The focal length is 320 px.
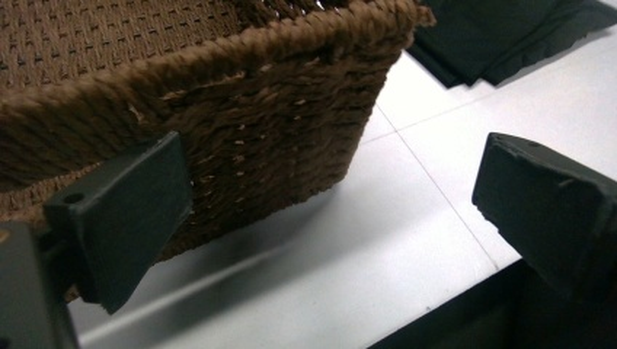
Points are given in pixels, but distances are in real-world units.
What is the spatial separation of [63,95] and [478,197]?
11.1 cm

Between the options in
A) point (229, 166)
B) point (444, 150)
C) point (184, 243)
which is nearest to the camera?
point (229, 166)

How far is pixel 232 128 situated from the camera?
106mm

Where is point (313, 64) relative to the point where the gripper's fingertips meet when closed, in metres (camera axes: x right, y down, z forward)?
(-0.003, -0.030, -0.008)

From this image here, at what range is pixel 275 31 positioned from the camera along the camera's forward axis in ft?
0.269

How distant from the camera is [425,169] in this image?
8.23 inches

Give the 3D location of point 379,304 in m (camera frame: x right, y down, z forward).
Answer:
(0.037, 0.068, 0.165)

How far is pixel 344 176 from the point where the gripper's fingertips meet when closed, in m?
0.078

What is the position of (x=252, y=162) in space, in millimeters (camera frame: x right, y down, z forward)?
(-23, -5, 130)

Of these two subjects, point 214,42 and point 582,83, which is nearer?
point 214,42

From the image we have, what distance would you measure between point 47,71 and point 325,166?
210 mm

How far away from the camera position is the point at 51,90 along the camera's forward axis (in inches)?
2.69

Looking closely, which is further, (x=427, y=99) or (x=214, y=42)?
(x=427, y=99)

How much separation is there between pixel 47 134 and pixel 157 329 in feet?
0.381

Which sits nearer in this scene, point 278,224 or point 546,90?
point 278,224

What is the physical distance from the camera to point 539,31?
277 mm

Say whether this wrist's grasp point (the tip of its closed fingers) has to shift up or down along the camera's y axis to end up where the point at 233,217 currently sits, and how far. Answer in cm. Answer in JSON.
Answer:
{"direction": "down", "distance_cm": 2.6}

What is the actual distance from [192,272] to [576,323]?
230mm

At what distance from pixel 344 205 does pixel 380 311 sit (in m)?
0.062

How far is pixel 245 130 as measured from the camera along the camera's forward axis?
0.359 ft

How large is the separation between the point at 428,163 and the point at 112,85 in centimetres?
18.9

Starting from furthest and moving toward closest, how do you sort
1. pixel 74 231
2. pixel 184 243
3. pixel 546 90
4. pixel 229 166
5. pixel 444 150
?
pixel 546 90
pixel 444 150
pixel 184 243
pixel 229 166
pixel 74 231

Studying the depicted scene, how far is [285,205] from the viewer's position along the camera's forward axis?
181 mm

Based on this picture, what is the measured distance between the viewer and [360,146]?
0.215m

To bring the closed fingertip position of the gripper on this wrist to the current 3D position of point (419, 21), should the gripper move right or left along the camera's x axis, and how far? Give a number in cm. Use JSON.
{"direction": "right", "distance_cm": 2.9}

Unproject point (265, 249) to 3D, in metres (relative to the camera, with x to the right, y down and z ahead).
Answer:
(-0.024, 0.041, 0.175)

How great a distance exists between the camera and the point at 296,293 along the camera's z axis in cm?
16.5
